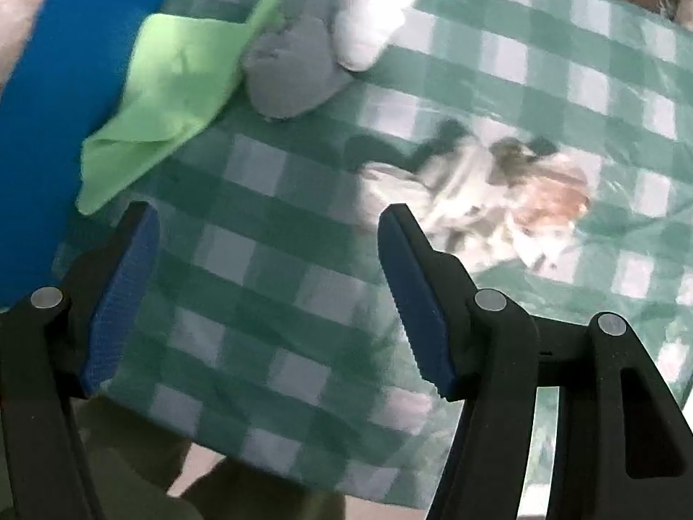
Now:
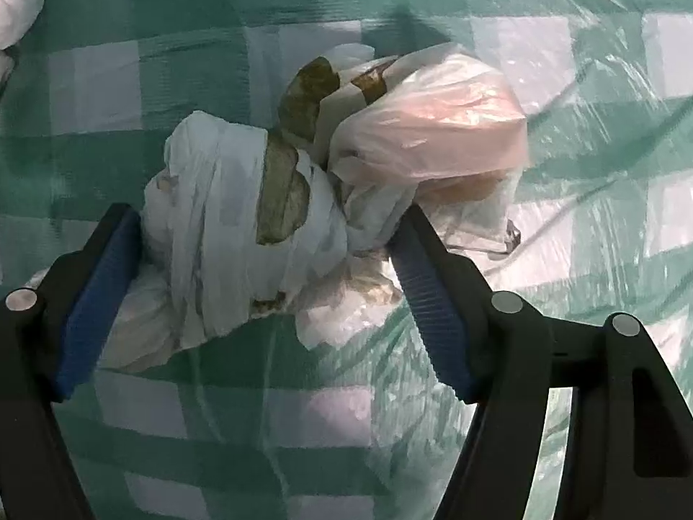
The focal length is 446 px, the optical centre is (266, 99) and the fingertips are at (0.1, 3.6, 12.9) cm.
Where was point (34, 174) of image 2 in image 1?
[334, 141]
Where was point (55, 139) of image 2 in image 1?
[356, 127]
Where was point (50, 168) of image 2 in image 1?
[347, 141]
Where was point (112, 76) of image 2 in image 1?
[401, 111]
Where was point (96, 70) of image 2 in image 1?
[394, 104]
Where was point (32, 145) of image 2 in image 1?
[338, 125]
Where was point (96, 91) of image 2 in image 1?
[390, 115]
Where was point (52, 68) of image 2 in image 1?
[369, 92]
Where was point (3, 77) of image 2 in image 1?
[346, 85]
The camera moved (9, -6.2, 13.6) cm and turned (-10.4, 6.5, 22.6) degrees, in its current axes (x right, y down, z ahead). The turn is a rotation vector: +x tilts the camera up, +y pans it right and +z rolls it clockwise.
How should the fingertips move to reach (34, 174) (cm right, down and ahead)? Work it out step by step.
Same point in image 1: (334, 141)
Lens distortion: too large to triangulate
Estimated depth ≈ 13.9 cm
Right of the camera ≈ -8.1 cm
Down from the camera ≈ 2.6 cm
Offset = (right, down, depth) - fingertips = (-8.1, 2.6, 13.9) - (0.1, 3.6, 12.9) = (-8.2, -1.0, 1.0) cm
Between the fingers? no
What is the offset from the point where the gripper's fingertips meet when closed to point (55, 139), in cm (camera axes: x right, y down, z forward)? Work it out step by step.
Same point in image 1: (356, 127)
Lens distortion: too large to triangulate
Estimated depth ≈ 13.8 cm
Right of the camera ≈ -7.1 cm
Down from the camera ≈ 1.3 cm
Offset = (right, down, depth) - fingertips = (-7.1, 1.3, 13.8) - (0.1, 3.6, 12.9) = (-7.2, -2.3, 0.9) cm
Between the fingers? no
